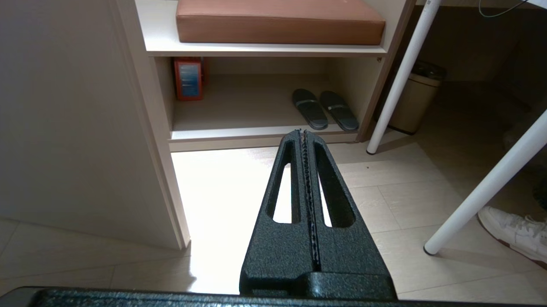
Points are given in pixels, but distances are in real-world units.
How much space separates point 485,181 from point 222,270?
0.745 meters

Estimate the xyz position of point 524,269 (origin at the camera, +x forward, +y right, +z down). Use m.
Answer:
(0.893, 0.819, 0.379)

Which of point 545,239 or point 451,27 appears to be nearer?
point 545,239

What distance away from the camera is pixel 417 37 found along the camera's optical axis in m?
0.887

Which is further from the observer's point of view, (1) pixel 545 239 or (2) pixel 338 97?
(2) pixel 338 97

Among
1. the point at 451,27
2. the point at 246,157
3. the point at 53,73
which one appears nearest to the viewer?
the point at 53,73

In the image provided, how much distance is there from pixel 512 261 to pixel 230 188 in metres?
0.986

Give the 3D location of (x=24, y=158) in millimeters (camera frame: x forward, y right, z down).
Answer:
(626, -568, 11)

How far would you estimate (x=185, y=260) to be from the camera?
0.837 m

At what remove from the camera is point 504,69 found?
1.809m

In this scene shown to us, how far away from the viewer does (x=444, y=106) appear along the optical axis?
60.80 inches

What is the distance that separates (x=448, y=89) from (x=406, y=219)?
109.5 centimetres

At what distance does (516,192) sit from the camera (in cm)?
111.5

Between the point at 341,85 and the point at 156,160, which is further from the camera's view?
the point at 341,85

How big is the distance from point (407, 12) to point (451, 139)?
725mm

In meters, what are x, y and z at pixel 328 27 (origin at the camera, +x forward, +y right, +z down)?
(0.939, 0.184, -0.428)

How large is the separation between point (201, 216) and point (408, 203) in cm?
76.6

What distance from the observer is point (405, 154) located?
1.246m

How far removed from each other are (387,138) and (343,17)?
616 mm

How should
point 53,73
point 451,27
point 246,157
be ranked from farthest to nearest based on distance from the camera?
1. point 451,27
2. point 246,157
3. point 53,73

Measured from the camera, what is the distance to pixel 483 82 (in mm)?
1849

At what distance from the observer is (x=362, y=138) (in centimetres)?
128.4

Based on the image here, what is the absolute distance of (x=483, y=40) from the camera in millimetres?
1669
